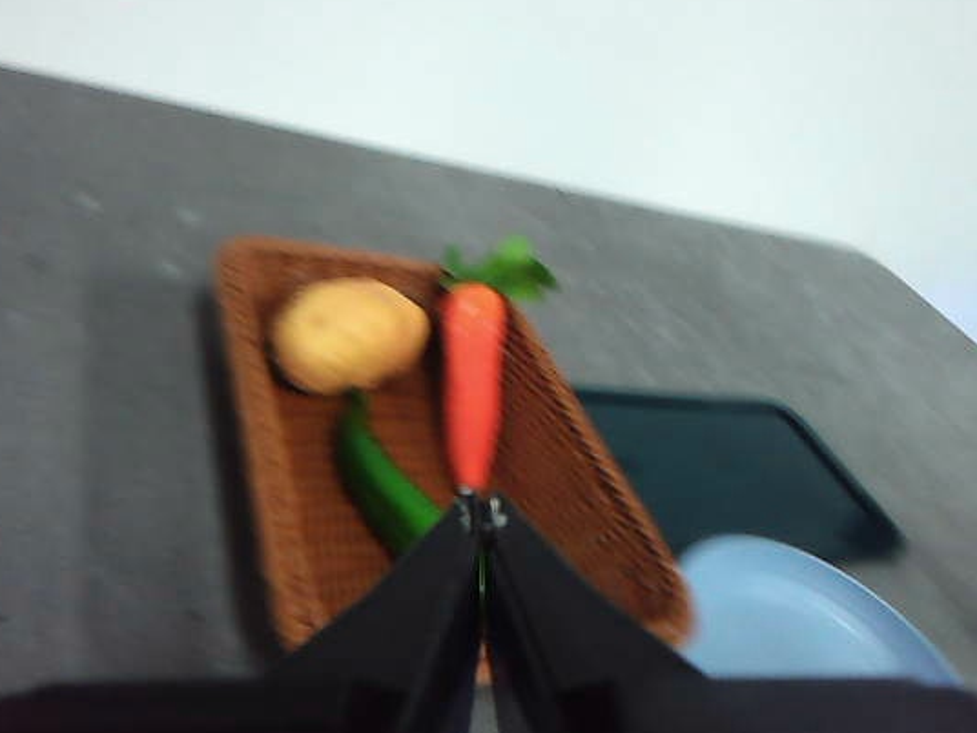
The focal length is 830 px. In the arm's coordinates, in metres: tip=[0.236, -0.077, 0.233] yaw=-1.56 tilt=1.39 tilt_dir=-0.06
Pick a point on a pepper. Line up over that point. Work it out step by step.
Pepper: at (381, 478)
Going straight down, the gripper lands: below the picture
Error right in the picture ≈ 0.017 m
Error up in the picture ≈ 0.215 m
Picture right, in the arm's axes = (cos(yaw), sin(yaw)) = (cos(-1.56), sin(-1.56)) = (0.011, -1.000)
Picture up, in the arm's axes = (-sin(yaw), cos(yaw)) = (1.000, 0.011)
Move = error right × picture right + error up × picture up = 0.017 × (0.011, -1.000) + 0.215 × (1.000, 0.011) = (0.215, -0.015) m
Goal = tip + move = (0.236, -0.077) + (0.215, -0.015) = (0.451, -0.092) m
Distance to move = √(0.215² + (-0.015)²) = 0.216 m
Already lined up (within 0.02 m)? 0.216 ≥ 0.02, so no
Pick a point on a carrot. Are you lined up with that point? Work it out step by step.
Carrot: at (473, 380)
Going straight down, the gripper lands: below the picture
Error right in the picture ≈ 0.058 m
Error up in the picture ≈ 0.301 m
Picture right, in the arm's axes = (cos(yaw), sin(yaw)) = (cos(-1.56), sin(-1.56)) = (0.011, -1.000)
Picture up, in the arm's axes = (-sin(yaw), cos(yaw)) = (1.000, 0.011)
Move = error right × picture right + error up × picture up = 0.058 × (0.011, -1.000) + 0.301 × (1.000, 0.011) = (0.302, -0.055) m
Goal = tip + move = (0.236, -0.077) + (0.302, -0.055) = (0.538, -0.132) m
Distance to move = √(0.302² + (-0.055)²) = 0.307 m
Lined up (within 0.02 m)? 0.307 ≥ 0.02, so no
